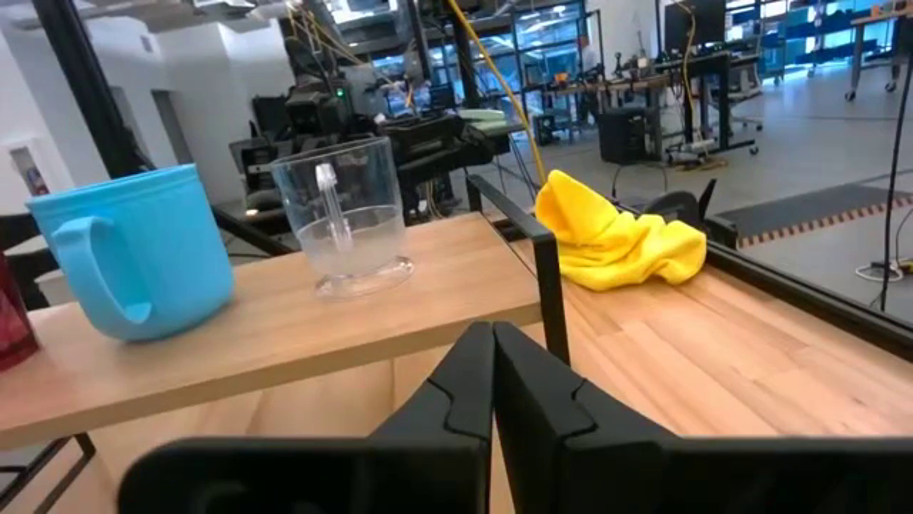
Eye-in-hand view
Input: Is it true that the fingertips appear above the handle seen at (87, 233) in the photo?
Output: No.
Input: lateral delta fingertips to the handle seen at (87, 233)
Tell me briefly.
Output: 19.2cm to the left to line up with the handle.
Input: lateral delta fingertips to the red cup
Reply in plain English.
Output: 28.6cm to the left to line up with the red cup.
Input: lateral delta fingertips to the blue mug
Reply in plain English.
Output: 18.2cm to the left to line up with the blue mug.
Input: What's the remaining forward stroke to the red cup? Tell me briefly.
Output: 16.1cm or so.
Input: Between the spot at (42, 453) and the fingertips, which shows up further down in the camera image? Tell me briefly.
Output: In the camera image, the spot at (42, 453) appears further down.
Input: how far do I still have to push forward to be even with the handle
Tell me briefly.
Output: 12.0cm ahead.
